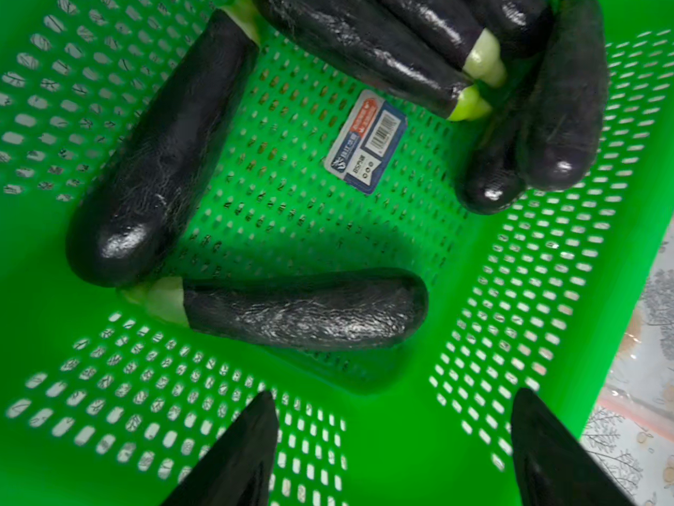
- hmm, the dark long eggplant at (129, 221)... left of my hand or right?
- Left.
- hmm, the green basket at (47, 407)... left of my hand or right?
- Left.
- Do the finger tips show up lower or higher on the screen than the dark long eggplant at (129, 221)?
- Lower.
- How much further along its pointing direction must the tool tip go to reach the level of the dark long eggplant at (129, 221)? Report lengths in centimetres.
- 7.6 cm.
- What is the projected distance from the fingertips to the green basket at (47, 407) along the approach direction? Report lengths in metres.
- 0.022 m.
